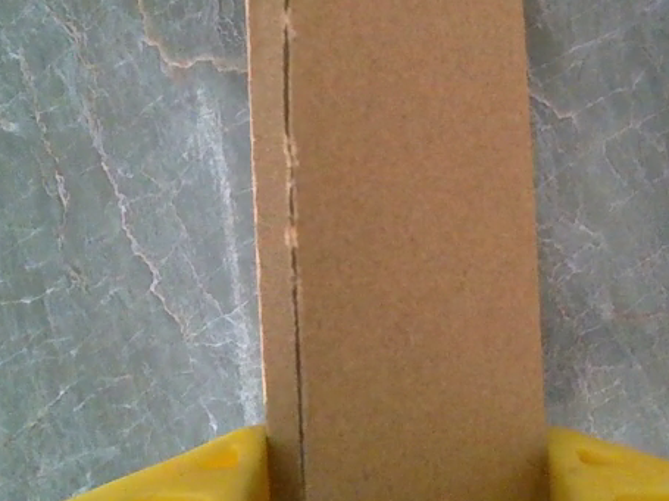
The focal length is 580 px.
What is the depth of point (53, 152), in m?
0.25
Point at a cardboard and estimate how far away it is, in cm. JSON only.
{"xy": [394, 165], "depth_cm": 8.6}
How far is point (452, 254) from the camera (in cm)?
8.8
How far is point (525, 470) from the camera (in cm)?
8.6
